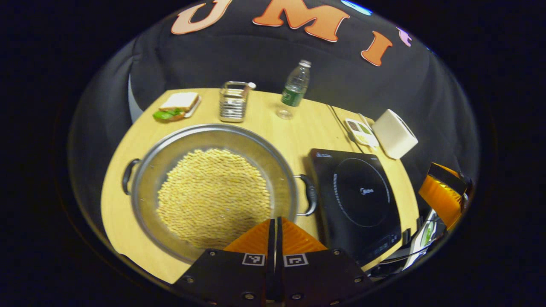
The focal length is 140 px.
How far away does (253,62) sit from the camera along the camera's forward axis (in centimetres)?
43.0

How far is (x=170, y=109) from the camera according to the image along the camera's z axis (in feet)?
0.97

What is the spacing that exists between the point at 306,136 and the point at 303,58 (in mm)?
382

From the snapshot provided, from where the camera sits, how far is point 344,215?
0.620 ft

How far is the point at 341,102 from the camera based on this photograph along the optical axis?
22.09 inches

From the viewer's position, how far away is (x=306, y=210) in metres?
0.24

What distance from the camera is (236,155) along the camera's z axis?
0.923 ft

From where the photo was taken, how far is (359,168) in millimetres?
264

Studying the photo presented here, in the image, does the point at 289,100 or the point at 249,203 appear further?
the point at 289,100

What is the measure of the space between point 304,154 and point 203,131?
0.780 ft

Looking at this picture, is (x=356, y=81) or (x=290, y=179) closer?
(x=290, y=179)

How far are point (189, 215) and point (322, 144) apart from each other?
378mm

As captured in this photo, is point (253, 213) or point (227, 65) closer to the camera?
point (253, 213)

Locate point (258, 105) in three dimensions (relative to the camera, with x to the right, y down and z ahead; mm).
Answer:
(-48, -196, 437)

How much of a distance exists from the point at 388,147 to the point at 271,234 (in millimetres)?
571

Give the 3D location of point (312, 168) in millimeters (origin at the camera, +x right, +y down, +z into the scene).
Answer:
(78, 27, 254)

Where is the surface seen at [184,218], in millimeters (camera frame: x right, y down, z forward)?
(-150, 121, 176)

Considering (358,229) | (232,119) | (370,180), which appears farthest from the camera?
(232,119)

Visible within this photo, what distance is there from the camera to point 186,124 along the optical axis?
0.32 metres

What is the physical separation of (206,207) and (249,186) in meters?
0.09

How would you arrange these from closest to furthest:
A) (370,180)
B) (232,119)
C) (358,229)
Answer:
1. (358,229)
2. (370,180)
3. (232,119)

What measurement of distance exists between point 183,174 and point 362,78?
75.0cm

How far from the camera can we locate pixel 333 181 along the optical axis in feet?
0.76
